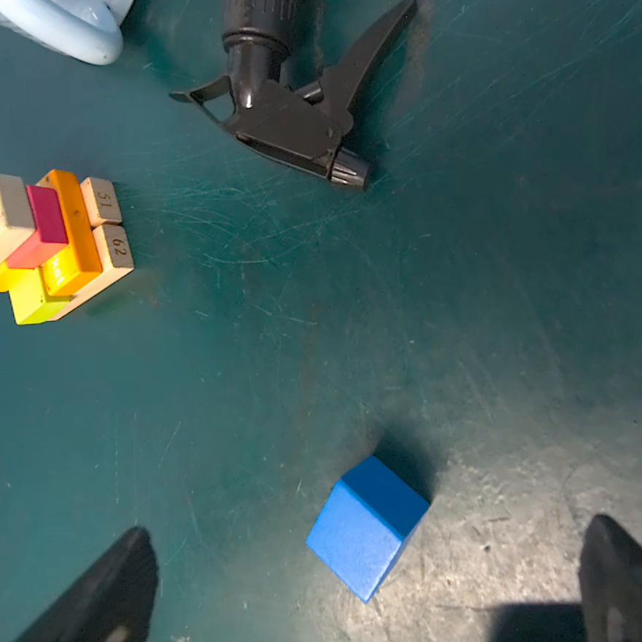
What gripper opening do I need for the small blue wooden cube at (x=372, y=513) in mm? No need to be exact. Don't use digits.
Thirty millimetres.
